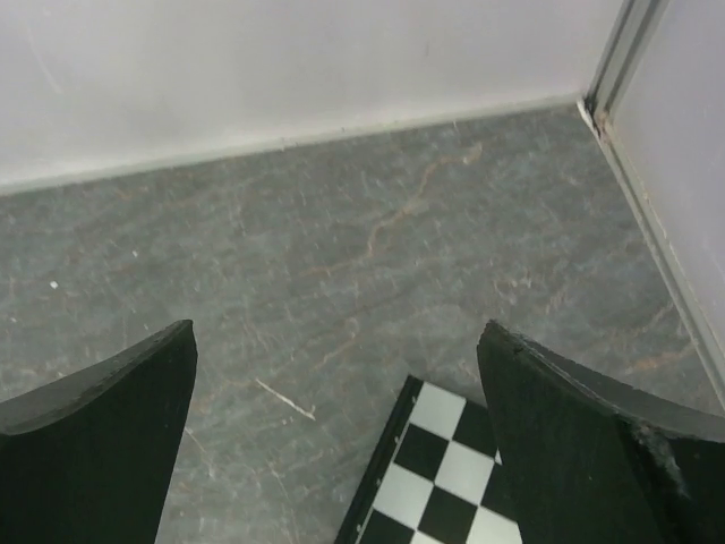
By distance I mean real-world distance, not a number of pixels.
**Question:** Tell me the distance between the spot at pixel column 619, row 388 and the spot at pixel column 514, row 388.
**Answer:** Approximately 2.8 centimetres

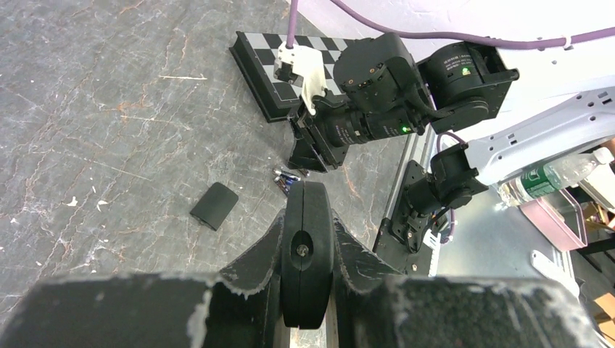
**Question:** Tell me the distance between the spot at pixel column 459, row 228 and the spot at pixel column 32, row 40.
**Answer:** Approximately 74.9 centimetres

